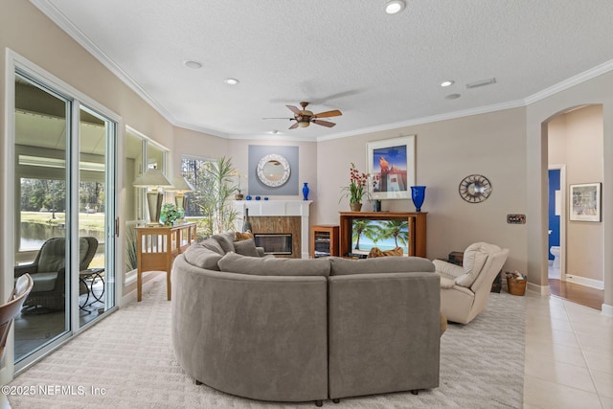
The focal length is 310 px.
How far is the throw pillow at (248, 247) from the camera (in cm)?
399.6
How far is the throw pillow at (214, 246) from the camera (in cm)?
318.9
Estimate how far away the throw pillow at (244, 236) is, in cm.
459.0
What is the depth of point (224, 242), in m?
3.705
